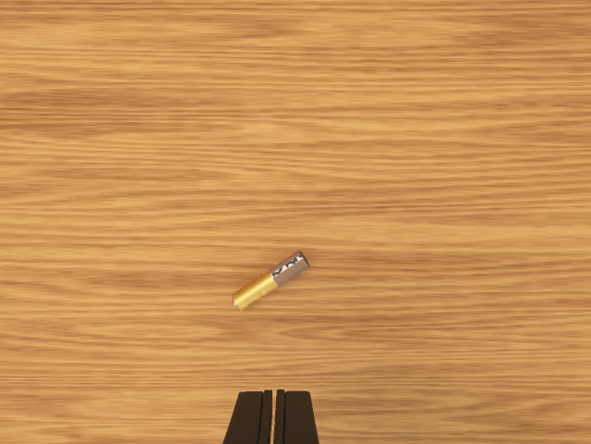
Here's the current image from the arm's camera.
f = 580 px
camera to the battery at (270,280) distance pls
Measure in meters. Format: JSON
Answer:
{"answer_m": 0.304}
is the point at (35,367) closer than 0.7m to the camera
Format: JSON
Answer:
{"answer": true}
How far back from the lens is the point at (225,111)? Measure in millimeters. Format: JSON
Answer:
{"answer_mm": 303}
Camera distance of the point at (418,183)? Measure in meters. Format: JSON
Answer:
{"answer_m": 0.308}
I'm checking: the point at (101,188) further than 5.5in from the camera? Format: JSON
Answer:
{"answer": true}
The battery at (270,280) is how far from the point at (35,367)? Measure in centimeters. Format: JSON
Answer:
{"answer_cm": 14.1}
